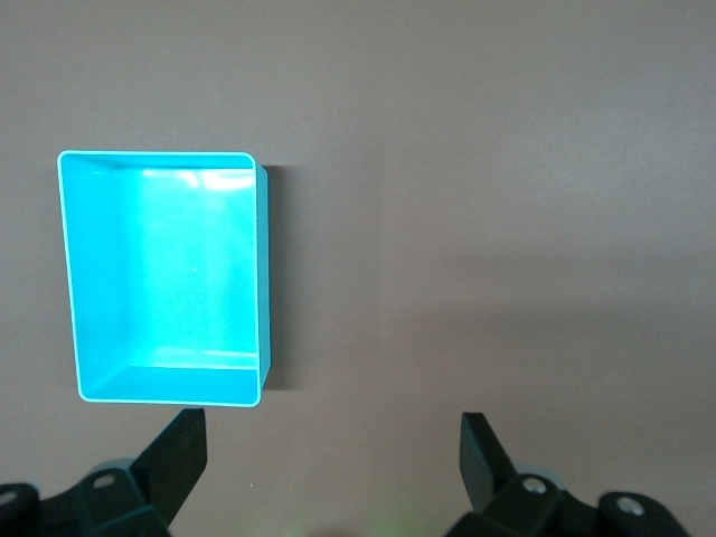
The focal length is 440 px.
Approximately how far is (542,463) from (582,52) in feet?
1.970

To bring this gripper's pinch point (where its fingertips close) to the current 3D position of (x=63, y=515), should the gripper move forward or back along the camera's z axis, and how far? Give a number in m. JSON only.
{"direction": "back", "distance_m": 0.065}

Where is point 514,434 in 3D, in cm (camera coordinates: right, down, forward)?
(23.4, 24.8, 66.2)

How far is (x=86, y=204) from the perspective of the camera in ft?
1.817

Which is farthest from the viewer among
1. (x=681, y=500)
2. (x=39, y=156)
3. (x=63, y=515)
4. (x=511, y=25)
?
(x=681, y=500)

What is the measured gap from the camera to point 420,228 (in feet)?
2.024

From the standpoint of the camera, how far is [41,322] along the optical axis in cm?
64.9

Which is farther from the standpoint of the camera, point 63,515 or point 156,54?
point 156,54

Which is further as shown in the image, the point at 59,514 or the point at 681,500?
the point at 681,500

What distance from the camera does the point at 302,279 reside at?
63.1 cm

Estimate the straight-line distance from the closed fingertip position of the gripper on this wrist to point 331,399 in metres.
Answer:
0.513

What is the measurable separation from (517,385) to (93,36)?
77.8 cm

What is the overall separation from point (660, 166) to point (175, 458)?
0.696 metres

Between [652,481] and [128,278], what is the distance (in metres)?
0.859

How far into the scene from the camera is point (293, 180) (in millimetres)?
610

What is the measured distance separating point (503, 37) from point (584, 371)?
1.607ft

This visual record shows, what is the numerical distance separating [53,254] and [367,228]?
1.522ft

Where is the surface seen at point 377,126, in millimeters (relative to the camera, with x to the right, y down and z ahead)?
(22, -202, 597)

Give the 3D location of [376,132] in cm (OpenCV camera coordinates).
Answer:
(2.1, -19.4, 59.8)

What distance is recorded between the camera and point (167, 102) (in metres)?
0.596

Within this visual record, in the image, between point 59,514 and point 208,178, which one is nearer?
point 59,514

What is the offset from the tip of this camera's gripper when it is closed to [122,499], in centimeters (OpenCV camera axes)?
(-4.4, -1.1, -6.7)

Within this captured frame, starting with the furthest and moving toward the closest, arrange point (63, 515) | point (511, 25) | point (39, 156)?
point (39, 156)
point (511, 25)
point (63, 515)

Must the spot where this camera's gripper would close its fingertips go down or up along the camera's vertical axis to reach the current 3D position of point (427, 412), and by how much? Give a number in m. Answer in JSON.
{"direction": "down", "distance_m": 0.149}

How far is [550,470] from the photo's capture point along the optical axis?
670 mm

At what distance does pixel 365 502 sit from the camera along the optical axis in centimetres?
68.5

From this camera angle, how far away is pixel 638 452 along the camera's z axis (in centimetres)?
66.3
